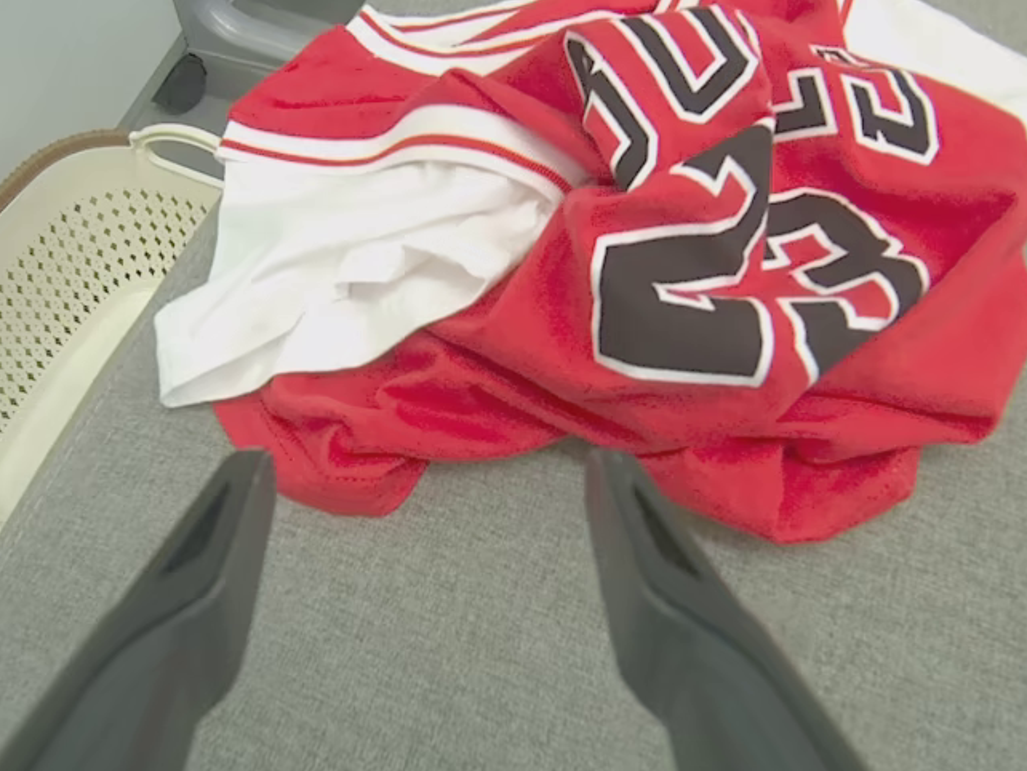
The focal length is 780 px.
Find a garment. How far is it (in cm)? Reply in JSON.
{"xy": [600, 203], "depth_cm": 18.0}
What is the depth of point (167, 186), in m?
0.614
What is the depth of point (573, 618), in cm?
20.8
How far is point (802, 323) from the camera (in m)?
0.180
